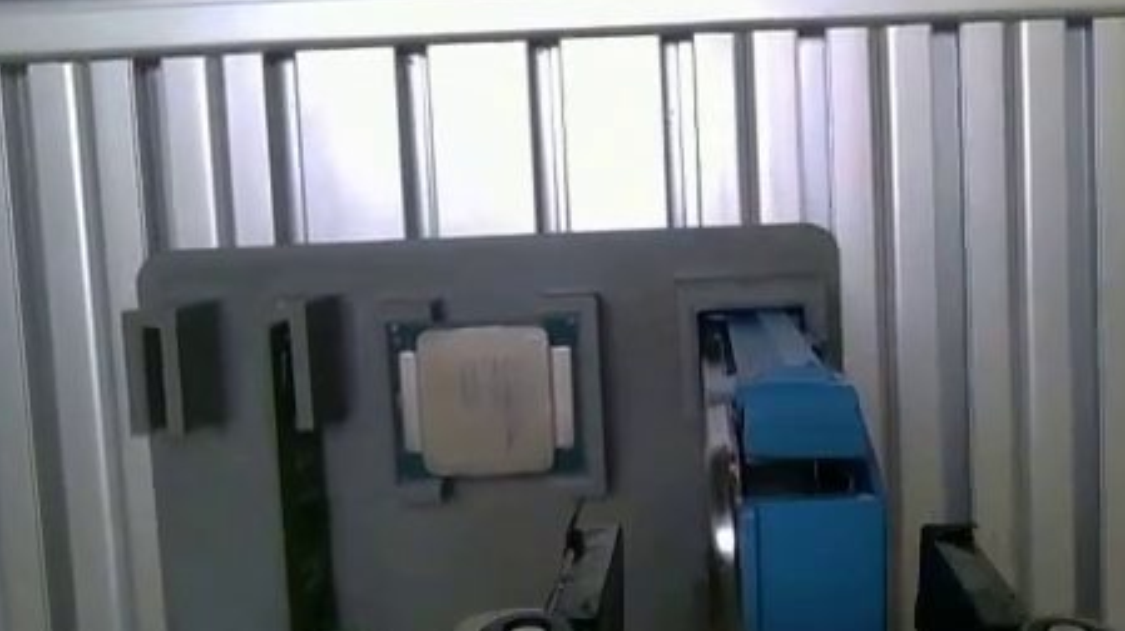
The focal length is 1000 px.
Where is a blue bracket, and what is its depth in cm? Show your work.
Pixel: (813, 509)
Edge pixels: (741, 498), (884, 487)
Size in pixels = √((884 − 741)² + (498 − 487)²) = 143 px
True size ≈ 2.1 cm
Depth = focal length × true size / size in pixels = 1000 × 2.1 / 143 = 14.7 cm
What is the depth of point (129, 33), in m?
0.289
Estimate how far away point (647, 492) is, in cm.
29.0
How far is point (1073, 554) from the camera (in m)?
0.300
